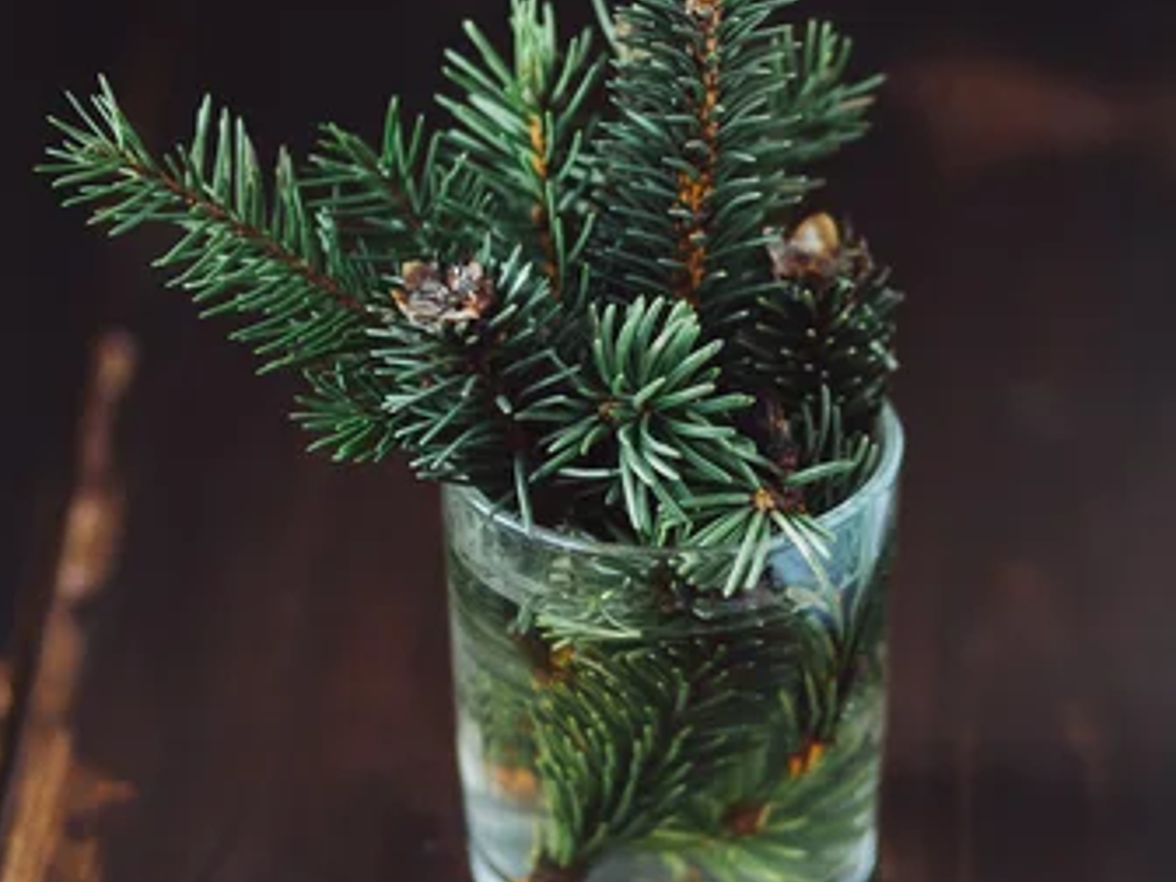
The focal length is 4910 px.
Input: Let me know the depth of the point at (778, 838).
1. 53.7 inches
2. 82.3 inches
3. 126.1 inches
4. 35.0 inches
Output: 4
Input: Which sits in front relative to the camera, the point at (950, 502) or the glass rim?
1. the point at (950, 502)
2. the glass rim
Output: 2
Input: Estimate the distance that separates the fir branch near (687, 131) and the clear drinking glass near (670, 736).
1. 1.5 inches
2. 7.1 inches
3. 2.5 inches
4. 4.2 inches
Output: 4
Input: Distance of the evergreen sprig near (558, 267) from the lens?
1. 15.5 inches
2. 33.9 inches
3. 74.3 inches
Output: 2
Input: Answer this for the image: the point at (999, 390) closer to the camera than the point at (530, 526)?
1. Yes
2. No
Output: 2
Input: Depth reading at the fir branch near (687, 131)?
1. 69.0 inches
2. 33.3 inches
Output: 2
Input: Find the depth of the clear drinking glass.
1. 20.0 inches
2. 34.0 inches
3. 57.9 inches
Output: 2
